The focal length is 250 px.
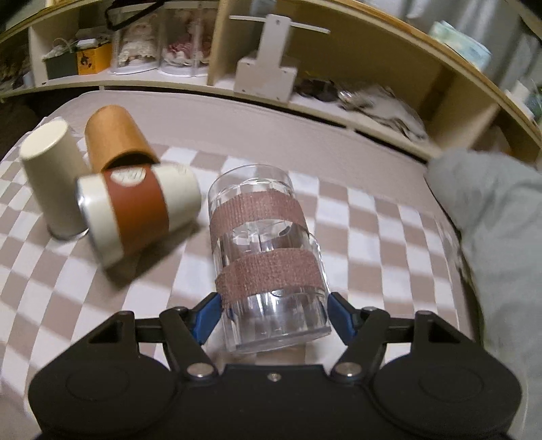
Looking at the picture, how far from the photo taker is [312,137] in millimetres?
485

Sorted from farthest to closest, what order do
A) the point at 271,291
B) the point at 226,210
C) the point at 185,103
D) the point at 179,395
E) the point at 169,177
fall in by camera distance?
the point at 185,103, the point at 169,177, the point at 226,210, the point at 271,291, the point at 179,395

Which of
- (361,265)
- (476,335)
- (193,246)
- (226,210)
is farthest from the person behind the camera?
(476,335)

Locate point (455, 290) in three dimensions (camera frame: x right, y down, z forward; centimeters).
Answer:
(34.0, 10.4, 38.3)

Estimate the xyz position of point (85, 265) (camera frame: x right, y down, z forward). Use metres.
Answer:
(-0.183, 0.029, 0.190)

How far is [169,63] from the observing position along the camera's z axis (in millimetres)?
515

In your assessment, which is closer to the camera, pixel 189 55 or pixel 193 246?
pixel 193 246

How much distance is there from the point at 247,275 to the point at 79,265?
185 mm

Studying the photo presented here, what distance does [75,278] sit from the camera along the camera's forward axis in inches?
7.08

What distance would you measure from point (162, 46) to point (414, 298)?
799 mm

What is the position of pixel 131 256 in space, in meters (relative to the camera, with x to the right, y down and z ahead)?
(-0.136, 0.020, 0.209)

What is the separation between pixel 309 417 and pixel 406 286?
0.253 metres

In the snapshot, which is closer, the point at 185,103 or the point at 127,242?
the point at 127,242

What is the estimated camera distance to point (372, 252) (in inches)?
10.58

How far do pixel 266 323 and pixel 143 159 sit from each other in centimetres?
19.9

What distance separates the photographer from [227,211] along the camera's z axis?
155mm

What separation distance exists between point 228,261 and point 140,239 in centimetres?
9.2

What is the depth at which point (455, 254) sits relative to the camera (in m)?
0.427

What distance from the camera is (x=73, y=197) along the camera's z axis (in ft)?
0.579

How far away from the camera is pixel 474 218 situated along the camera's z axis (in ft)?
1.305

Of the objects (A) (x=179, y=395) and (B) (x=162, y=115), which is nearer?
(A) (x=179, y=395)

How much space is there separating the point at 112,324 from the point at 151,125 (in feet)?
1.428

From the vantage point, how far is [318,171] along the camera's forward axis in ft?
1.360
